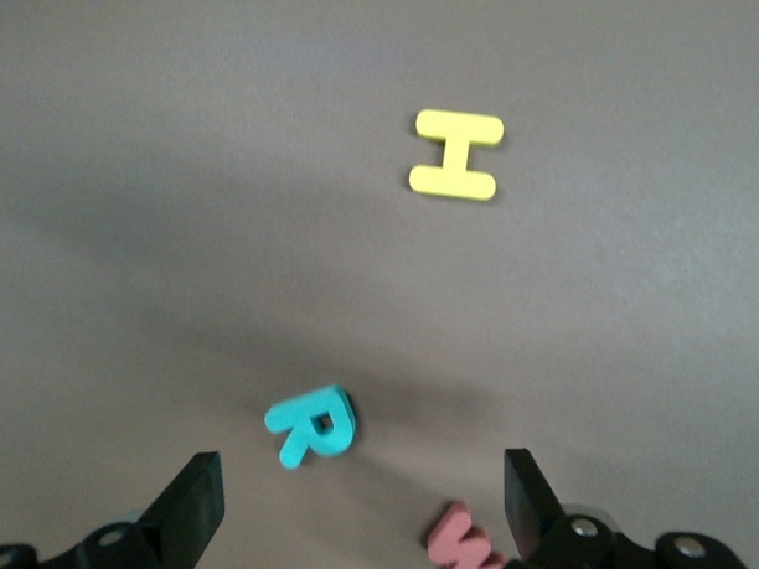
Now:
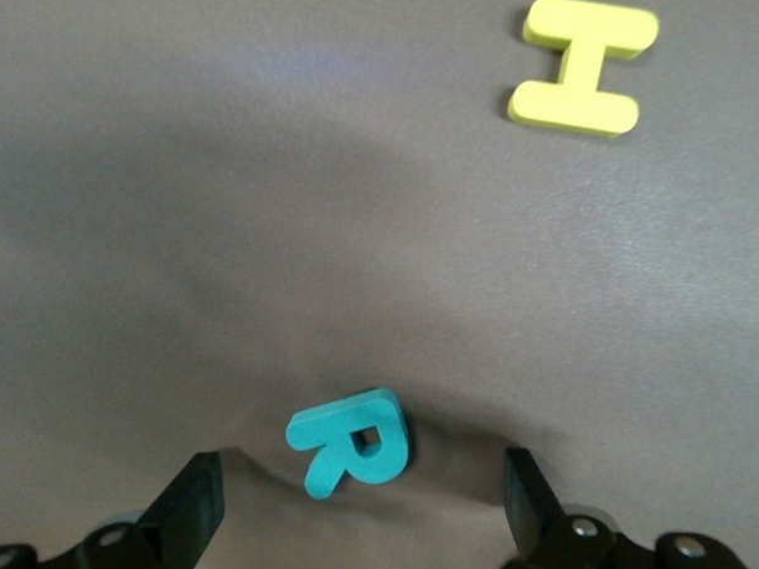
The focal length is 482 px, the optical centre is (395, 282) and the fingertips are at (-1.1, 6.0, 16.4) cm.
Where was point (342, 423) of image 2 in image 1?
[305, 411]
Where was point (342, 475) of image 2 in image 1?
[306, 450]
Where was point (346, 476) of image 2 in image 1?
[309, 451]
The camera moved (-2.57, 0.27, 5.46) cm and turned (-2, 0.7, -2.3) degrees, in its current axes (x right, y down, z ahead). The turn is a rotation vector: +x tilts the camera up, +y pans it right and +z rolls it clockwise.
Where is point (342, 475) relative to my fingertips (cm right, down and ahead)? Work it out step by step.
In image 1: (306, 450)
Lens distortion: small
Corrected for the turn = (306, 450) rotated by (2, -0.7, 2.3) degrees = (295, 428)
Parallax in x = 295 - 342 = -47 px
Pixels from centre = 295 - 395 = -100 px
Depth = (focal length * move right - pixels from centre * move ahead) / parallax = (482 * (-2.57) - (-100) * 5.46) / (-47) = (-1238.74 - (-546)) / (-47) = -692.74 / (-47) = 14.7 cm
Right of the camera = (x - centre x) * depth / focal length = (342 - 395) * 14.7 / 482 = -1.6 cm
Down from the camera = (y - centre y) * depth / focal length = (475 - 282) * 14.7 / 482 = 5.9 cm
From the fingertips = (right, down, depth) - fingertips = (-1.6, 5.9, 14.7) - (-1.1, 6.0, 16.4) = (-0.5, -0.1, -1.7) cm
Between the fingers? yes
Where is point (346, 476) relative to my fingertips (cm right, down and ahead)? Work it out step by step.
In image 1: (309, 451)
Lens distortion: small
Corrected for the turn = (309, 451) rotated by (2, -0.7, 2.3) degrees = (298, 429)
Parallax in x = 298 - 346 = -48 px
Pixels from centre = 298 - 395 = -97 px
Depth = (focal length * move right - pixels from centre * move ahead) / parallax = (482 * (-2.57) - (-97) * 5.46) / (-48) = (-1238.74 - (-529.62)) / (-48) = -709.12 / (-48) = 14.8 cm
Right of the camera = (x - centre x) * depth / focal length = (346 - 395) * 14.8 / 482 = -1.5 cm
Down from the camera = (y - centre y) * depth / focal length = (476 - 282) * 14.8 / 482 = 6.0 cm
From the fingertips = (right, down, depth) - fingertips = (-1.5, 6.0, 14.8) - (-1.1, 6.0, 16.4) = (-0.4, 0.0, -1.6) cm
Between the fingers? yes
